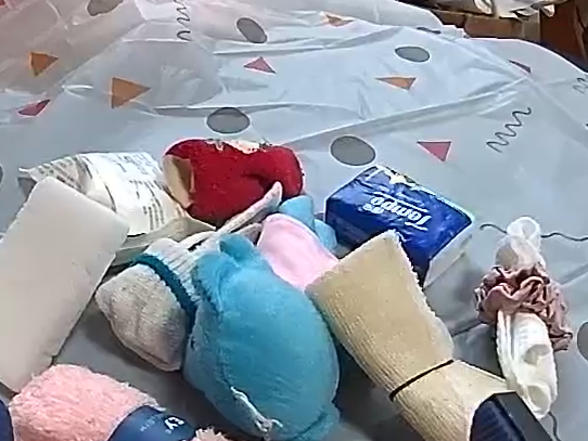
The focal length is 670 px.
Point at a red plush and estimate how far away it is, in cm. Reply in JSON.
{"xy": [234, 176], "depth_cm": 37.9}
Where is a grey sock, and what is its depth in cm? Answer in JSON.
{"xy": [148, 311], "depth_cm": 30.9}
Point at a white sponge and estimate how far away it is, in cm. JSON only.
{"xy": [39, 284], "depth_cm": 31.4}
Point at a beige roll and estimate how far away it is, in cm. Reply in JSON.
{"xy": [397, 338], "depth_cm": 27.5}
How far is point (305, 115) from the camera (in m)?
0.497
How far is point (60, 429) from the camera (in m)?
0.249
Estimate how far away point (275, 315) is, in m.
0.265
